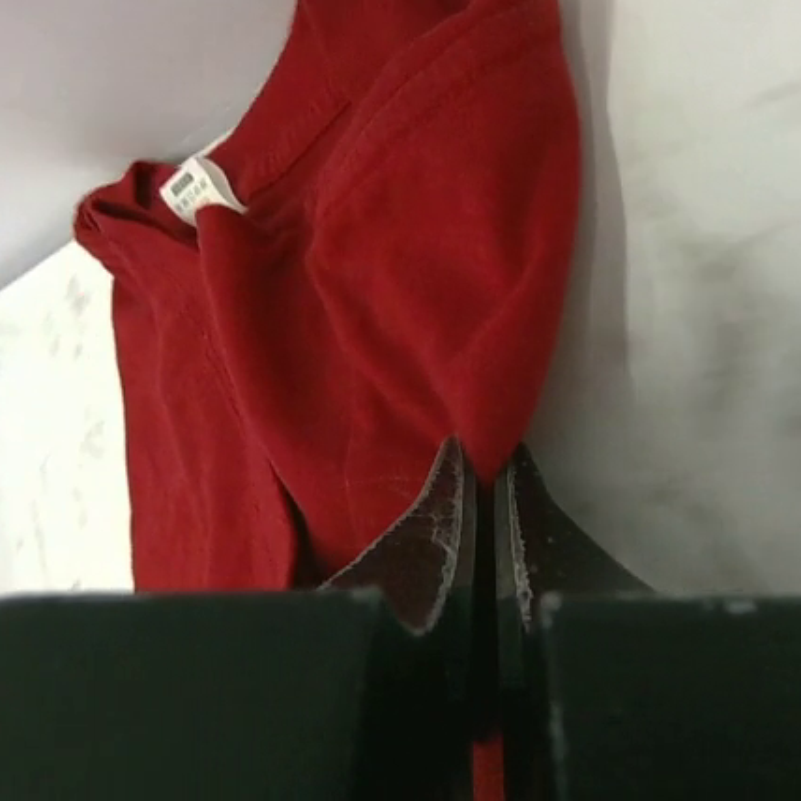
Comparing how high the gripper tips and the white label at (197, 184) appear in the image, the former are lower.
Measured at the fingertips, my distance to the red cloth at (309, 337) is 2.7 inches.
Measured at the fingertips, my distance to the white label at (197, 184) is 5.3 inches.
